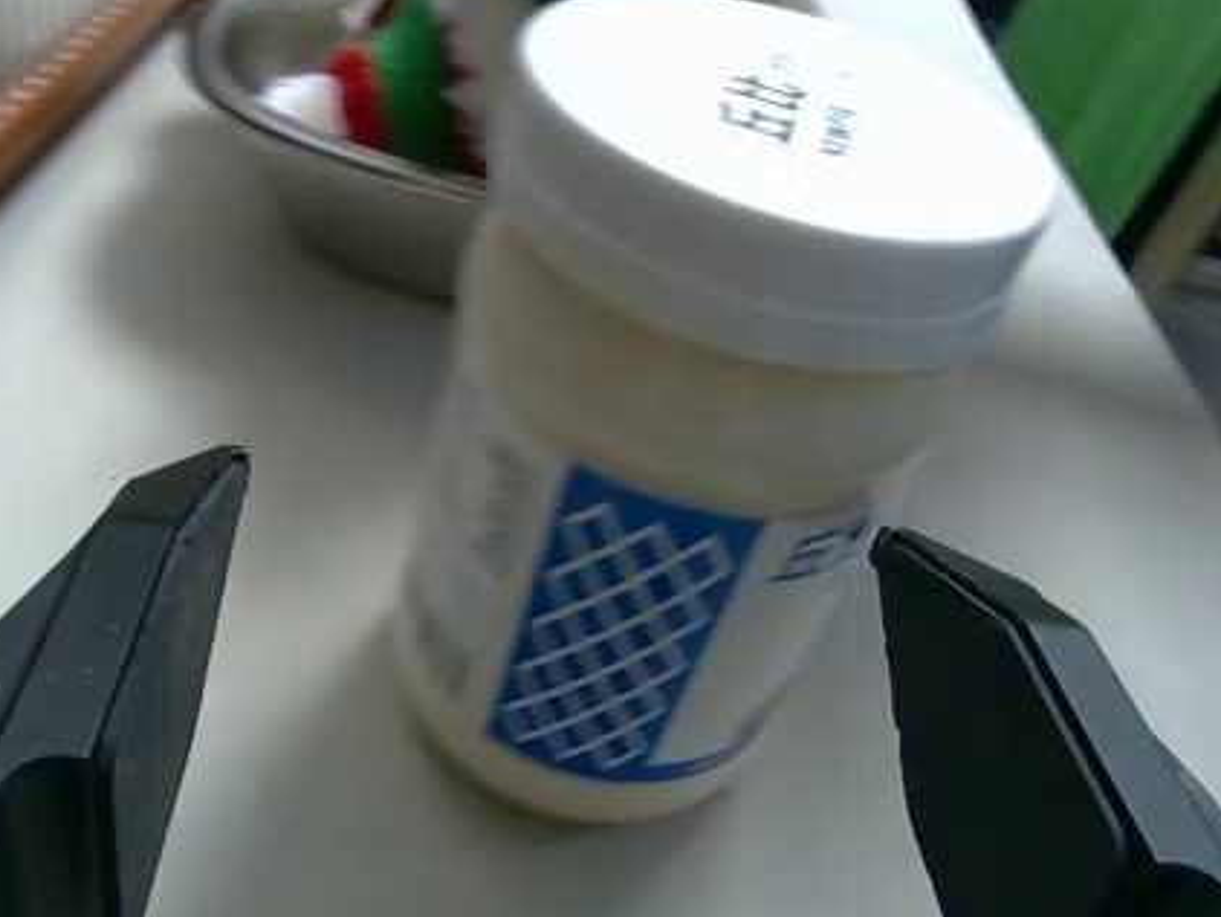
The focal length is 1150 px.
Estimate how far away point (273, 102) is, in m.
0.243
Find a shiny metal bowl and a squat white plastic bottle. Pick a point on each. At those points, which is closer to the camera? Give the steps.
Shiny metal bowl: pixel (392, 218), depth ≈ 23.4 cm
Squat white plastic bottle: pixel (759, 224), depth ≈ 10.5 cm
Comparison: 10.5 < 23.4
Closer to the camera: squat white plastic bottle
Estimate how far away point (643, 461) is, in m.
0.123
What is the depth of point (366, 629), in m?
0.185
